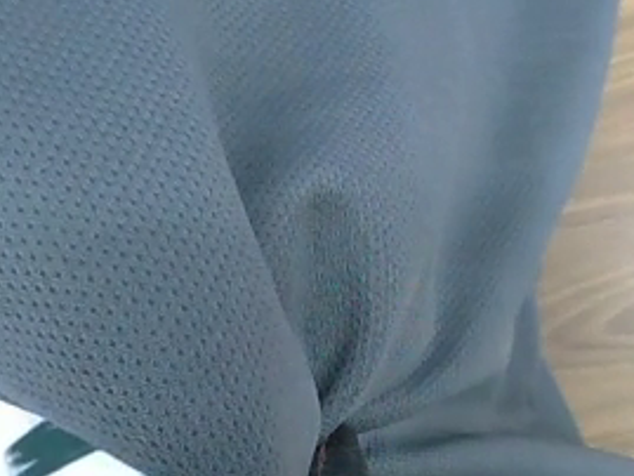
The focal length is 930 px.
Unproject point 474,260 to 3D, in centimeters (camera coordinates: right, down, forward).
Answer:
(3.5, 0.5, 20.3)

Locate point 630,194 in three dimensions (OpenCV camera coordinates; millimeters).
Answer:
(123, -17, 363)

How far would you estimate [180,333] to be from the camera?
96 mm

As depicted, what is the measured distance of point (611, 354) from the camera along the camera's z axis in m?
0.36

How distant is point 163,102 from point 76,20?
0.01 metres

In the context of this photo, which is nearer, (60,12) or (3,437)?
(60,12)

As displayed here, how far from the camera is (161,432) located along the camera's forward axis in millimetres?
95

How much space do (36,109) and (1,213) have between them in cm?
1.1

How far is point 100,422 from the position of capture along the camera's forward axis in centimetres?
9.5

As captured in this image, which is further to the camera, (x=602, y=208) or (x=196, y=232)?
(x=602, y=208)

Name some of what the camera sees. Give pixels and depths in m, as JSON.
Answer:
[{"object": "grey shirt", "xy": [156, 156], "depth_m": 0.099}]

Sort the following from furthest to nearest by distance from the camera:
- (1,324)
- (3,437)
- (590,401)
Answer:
(590,401), (3,437), (1,324)

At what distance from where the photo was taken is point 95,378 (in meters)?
0.10

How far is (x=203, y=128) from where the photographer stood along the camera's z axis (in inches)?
4.11

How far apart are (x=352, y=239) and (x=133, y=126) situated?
4.0 centimetres

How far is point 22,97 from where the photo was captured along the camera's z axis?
9.6 cm

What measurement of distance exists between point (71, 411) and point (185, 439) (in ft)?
0.04

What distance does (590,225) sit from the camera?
0.36 m
